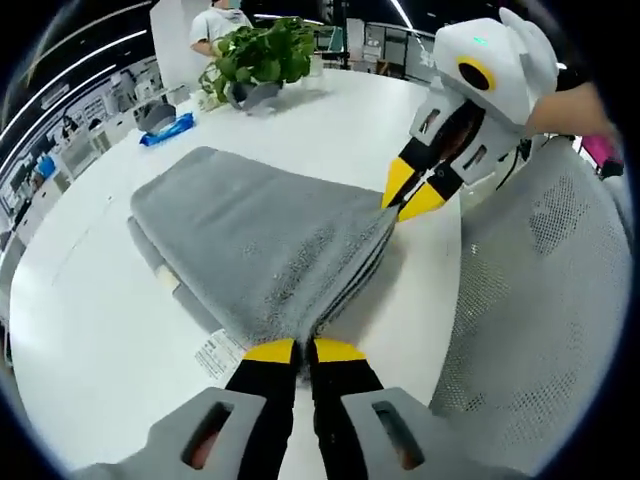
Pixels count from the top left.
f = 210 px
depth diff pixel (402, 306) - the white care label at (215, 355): 1.1 inches.
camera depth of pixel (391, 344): 5.9 inches.
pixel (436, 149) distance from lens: 5.4 inches.
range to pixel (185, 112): 23.6 inches.
